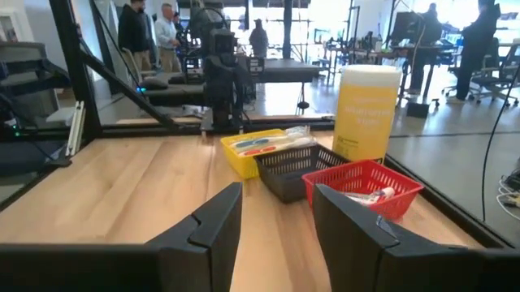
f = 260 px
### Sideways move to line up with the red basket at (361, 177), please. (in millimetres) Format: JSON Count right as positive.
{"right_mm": 178}

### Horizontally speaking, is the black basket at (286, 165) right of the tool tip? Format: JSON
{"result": true}

